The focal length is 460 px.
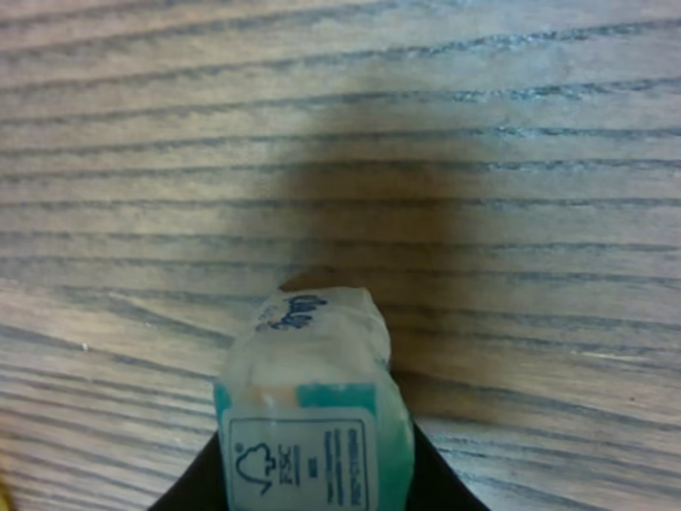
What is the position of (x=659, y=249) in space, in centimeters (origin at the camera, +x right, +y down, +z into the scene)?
(6.4, -0.1, 9.2)

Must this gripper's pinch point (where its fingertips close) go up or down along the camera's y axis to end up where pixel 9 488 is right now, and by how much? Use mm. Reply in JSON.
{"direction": "down", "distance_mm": 30}

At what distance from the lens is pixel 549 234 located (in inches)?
3.72

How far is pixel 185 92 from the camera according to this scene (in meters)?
0.102

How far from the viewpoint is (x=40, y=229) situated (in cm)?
11.2

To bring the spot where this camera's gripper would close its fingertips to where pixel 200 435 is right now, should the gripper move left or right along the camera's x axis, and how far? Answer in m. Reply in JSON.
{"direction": "left", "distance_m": 0.033}

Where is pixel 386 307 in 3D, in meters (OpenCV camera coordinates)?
(0.010, 0.011, 0.102)

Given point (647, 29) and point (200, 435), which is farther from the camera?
point (200, 435)

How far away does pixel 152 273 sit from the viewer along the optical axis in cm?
10.9

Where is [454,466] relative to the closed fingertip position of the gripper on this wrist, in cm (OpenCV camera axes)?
(2.7, 1.4, 1.0)

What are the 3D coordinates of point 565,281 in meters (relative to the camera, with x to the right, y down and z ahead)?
(0.047, 0.005, 0.095)

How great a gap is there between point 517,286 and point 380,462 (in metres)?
0.052

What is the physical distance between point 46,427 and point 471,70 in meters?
0.137

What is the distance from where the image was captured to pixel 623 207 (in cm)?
9.2

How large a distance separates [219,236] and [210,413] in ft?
0.145

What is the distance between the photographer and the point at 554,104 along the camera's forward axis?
9.1cm

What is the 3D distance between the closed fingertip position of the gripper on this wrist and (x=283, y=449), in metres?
0.037

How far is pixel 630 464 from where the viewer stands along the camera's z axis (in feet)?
0.325

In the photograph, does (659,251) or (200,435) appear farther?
(200,435)

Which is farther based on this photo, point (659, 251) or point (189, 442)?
point (189, 442)

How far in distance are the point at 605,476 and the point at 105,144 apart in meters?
0.135

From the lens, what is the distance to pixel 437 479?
0.204 feet

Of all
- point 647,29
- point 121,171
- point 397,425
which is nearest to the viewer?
point 397,425

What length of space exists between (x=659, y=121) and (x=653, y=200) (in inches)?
0.60

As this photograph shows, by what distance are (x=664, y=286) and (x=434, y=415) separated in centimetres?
5.4

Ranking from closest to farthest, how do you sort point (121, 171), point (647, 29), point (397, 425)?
point (397, 425) → point (647, 29) → point (121, 171)

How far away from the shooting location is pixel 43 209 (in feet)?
0.365
